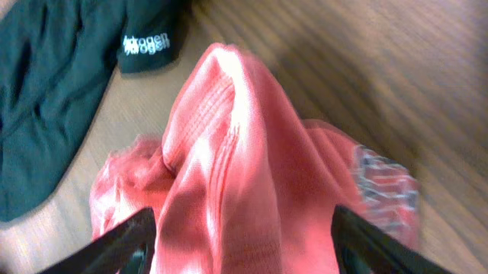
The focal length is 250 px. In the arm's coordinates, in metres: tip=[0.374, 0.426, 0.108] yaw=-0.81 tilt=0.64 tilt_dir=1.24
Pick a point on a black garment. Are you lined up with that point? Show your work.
Black garment: pixel (66, 37)
Going straight down, the gripper lands at: (287, 196)
Gap right in the image ≈ -0.250 m
Gap up in the image ≈ 0.173 m
Image right, in the arm's axes = (cos(yaw), sin(yaw)) = (cos(-0.81), sin(-0.81)) = (0.689, -0.724)
Image up, in the arm's axes = (-sin(yaw), cos(yaw)) = (0.724, 0.689)
Move = gap right × image right + gap up × image up = -0.250 × (0.689, -0.724) + 0.173 × (0.724, 0.689) = (-0.047, 0.300) m
New position = tip + move = (0.374, 0.426) + (-0.047, 0.300) = (0.327, 0.726) m
Distance to move = √((-0.047)² + 0.300²) = 0.304 m
Lined up (within 0.02 m)? 0.304 ≥ 0.02, so no
